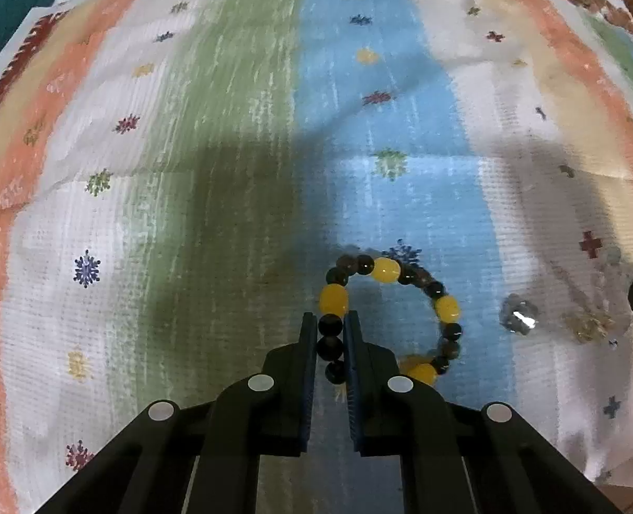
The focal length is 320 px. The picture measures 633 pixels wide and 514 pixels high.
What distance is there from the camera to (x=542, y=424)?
0.420 ft

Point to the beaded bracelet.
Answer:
[394, 318]

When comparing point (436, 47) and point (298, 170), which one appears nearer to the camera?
point (298, 170)

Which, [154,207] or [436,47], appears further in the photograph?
[436,47]

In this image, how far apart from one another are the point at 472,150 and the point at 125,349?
0.768ft

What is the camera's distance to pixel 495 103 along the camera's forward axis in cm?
19.3

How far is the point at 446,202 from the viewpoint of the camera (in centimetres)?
17.0

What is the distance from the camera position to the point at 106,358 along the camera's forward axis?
140 millimetres

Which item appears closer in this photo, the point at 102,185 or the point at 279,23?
the point at 102,185

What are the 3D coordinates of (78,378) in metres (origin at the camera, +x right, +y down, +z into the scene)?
(-0.134, 0.070, 0.135)

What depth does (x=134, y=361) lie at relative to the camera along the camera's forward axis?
141 millimetres

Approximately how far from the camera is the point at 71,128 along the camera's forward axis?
193 millimetres

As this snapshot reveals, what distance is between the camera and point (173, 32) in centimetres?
22.7

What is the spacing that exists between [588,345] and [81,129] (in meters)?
0.392

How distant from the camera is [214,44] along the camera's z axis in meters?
0.217

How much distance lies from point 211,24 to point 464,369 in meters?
0.331

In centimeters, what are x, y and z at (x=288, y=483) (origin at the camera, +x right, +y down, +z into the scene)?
(-1.4, 10.6, 12.3)

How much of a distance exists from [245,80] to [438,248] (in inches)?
6.83
